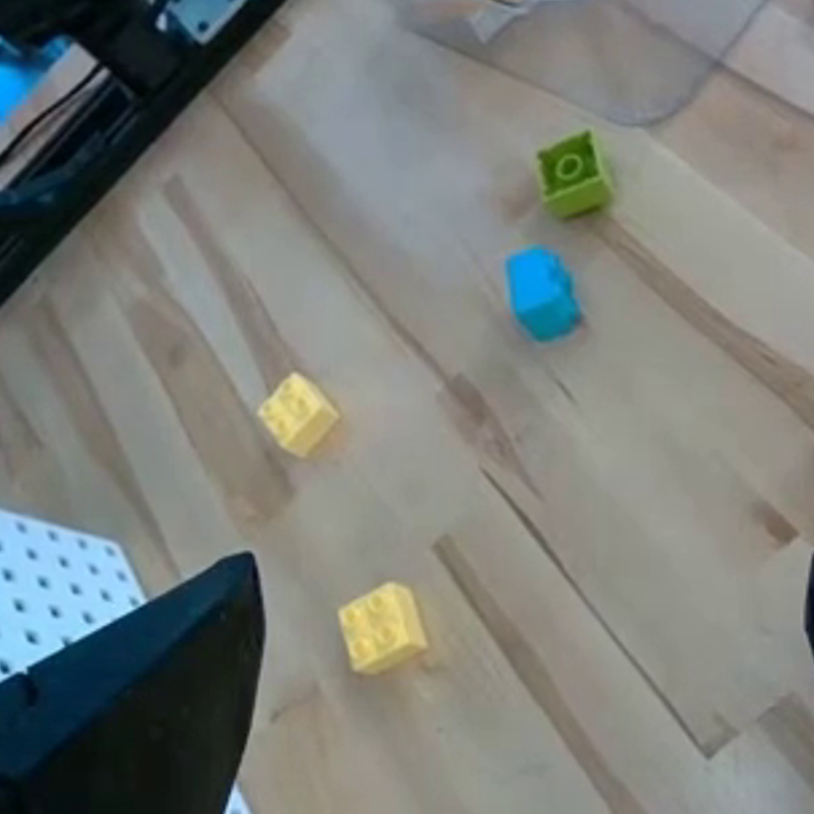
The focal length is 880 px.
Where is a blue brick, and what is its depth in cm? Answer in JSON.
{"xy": [541, 283], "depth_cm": 40.9}
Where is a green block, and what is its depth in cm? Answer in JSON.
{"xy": [576, 186], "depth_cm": 42.9}
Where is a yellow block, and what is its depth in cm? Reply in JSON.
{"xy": [385, 638], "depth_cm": 40.2}
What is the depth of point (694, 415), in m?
0.388
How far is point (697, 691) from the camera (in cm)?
35.2
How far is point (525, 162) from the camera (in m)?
0.477
